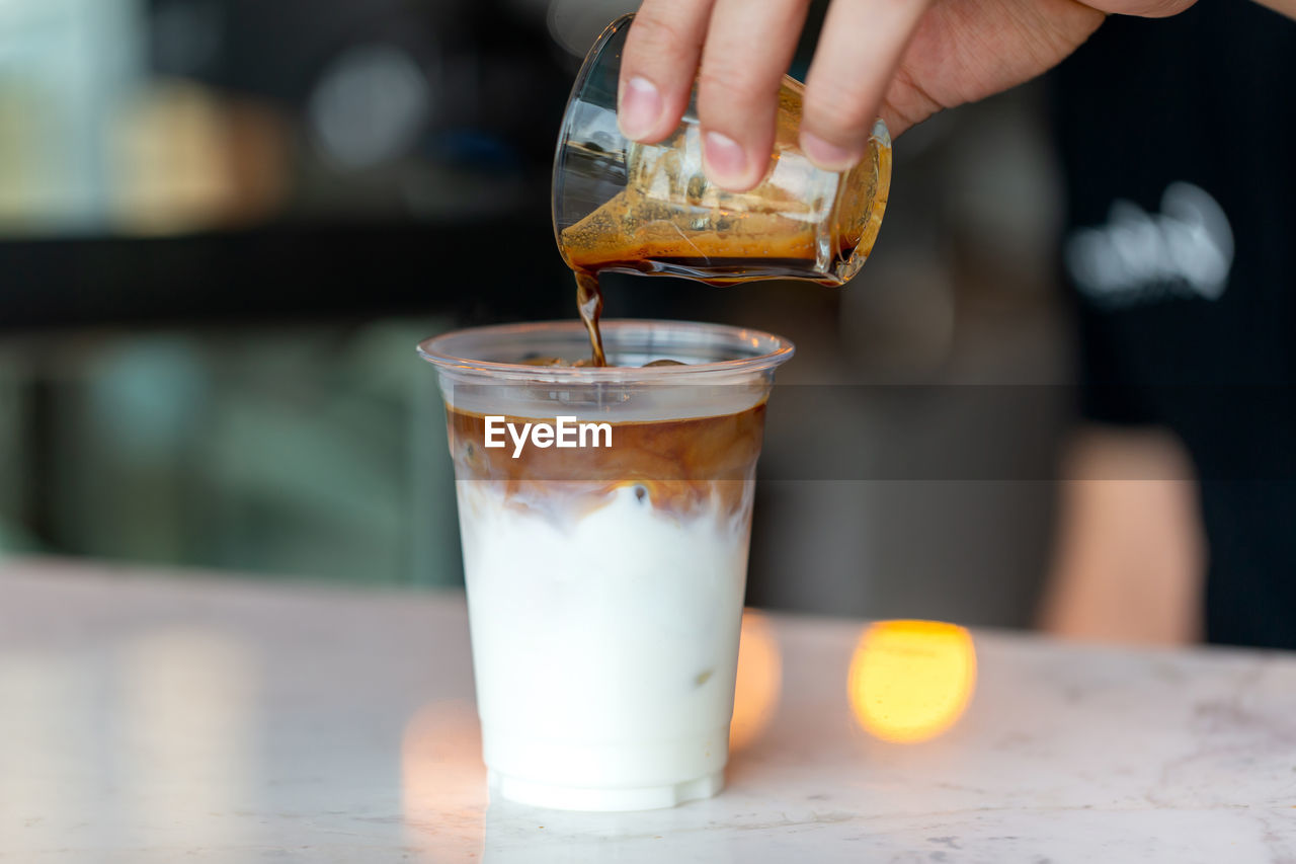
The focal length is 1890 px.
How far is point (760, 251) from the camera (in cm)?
46.6
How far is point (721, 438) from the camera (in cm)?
47.4
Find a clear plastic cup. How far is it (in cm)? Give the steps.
Location: (605, 554)
Edge pixels: (601, 807), (614, 320)
Apparent size = √((614 − 601)² + (807 − 320)²) = 487 px
Actual size ≈ 12.3 cm
Distance from the camera = focal length × actual size ÷ apparent size = 1890 × 12.3 ÷ 487 = 47.7 cm
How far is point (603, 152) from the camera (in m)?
0.465
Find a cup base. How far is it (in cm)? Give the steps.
Location: (602, 794)
Edge pixels: (491, 794), (717, 791)
Apparent size = √((717 − 491)² + (794 − 791)²) = 226 px
Actual size ≈ 5.8 cm
Distance from the camera = focal length × actual size ÷ apparent size = 1890 × 5.8 ÷ 226 = 48.5 cm
